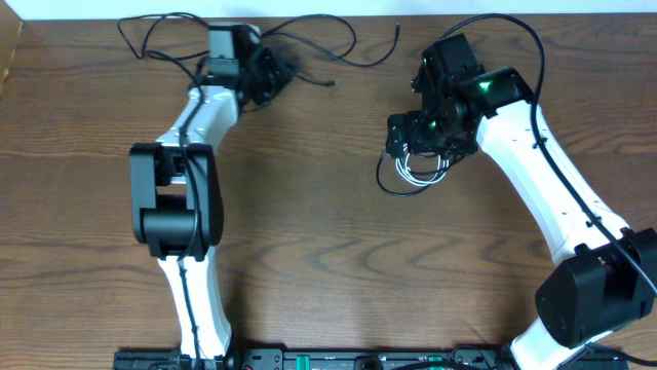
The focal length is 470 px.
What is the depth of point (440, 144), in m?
0.691
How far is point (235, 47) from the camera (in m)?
0.764
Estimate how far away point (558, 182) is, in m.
0.467
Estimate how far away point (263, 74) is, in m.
0.837
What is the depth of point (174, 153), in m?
0.558
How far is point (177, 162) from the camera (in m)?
0.565
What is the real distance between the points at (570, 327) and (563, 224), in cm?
10.2
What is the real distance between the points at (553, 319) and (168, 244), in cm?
43.7
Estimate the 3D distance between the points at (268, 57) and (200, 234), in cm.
42.0
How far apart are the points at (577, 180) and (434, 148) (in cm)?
26.1
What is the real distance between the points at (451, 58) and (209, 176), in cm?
33.6
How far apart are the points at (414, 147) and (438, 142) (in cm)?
3.7
